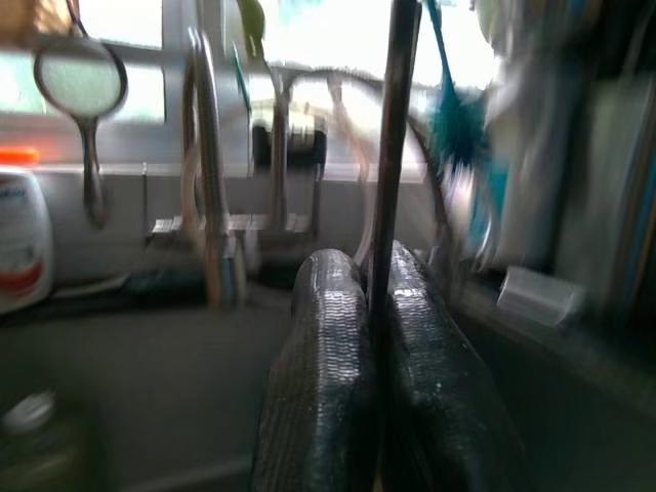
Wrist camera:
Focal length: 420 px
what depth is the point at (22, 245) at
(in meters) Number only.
0.373

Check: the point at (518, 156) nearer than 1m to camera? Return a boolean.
true

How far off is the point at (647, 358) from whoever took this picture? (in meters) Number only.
0.350

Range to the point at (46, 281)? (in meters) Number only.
0.395

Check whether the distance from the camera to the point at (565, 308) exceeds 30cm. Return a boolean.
true

